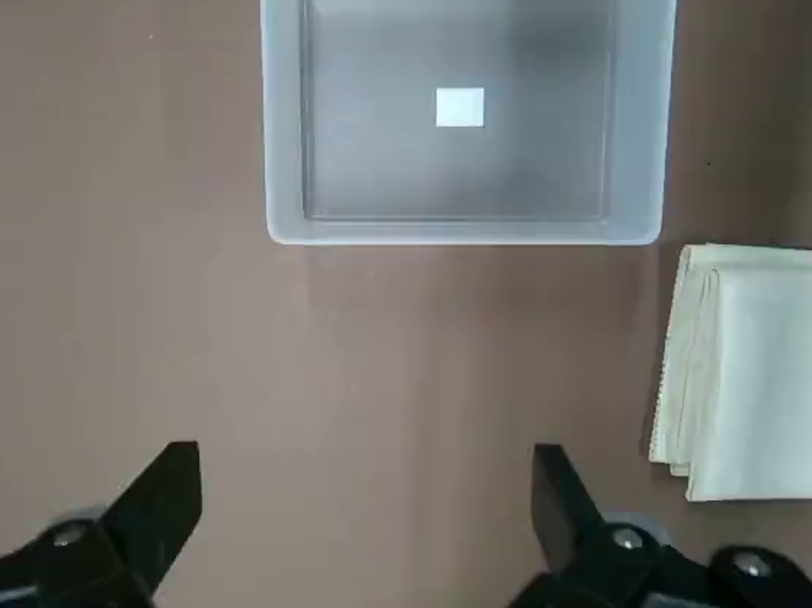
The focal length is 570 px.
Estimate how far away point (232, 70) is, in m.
0.54
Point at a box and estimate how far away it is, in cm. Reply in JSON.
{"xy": [462, 229], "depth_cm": 51.9}
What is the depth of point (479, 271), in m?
0.57
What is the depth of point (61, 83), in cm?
54.7
